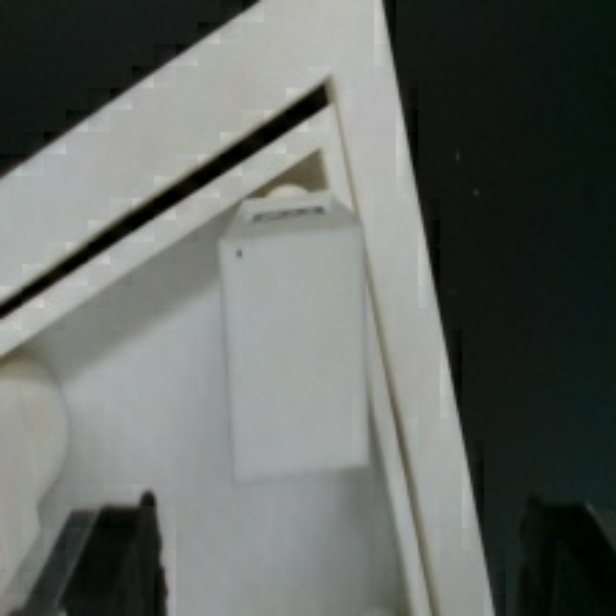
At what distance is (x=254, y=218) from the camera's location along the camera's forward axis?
11.6 cm

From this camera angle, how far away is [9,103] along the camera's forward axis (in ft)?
0.546

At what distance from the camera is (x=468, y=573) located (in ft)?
0.569

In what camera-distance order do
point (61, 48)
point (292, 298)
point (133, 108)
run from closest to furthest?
1. point (292, 298)
2. point (133, 108)
3. point (61, 48)

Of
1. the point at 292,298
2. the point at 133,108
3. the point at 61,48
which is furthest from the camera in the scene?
the point at 61,48

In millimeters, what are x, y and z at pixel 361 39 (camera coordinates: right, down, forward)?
(17, -51, 149)

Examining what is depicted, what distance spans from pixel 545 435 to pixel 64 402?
0.210 meters

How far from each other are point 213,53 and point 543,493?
18.0cm

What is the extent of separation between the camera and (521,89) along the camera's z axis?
18.2 centimetres

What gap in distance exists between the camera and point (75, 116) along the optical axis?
0.554 ft

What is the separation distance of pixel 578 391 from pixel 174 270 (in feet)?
0.596

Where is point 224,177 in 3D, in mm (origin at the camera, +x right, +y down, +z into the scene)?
(-31, -24, 150)

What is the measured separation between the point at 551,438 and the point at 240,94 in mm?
162

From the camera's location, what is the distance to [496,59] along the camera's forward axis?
180mm

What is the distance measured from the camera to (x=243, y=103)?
14.8 cm

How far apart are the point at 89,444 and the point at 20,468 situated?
3.0cm

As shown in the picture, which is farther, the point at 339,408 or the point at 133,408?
the point at 133,408

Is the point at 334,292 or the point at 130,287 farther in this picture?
the point at 130,287

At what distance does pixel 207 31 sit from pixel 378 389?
0.102 m

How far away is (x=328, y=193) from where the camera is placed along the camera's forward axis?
148 millimetres

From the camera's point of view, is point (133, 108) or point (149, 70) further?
point (149, 70)

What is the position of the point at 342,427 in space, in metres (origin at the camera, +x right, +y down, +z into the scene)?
(0.007, 0.015, 0.095)

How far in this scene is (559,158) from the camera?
0.186m
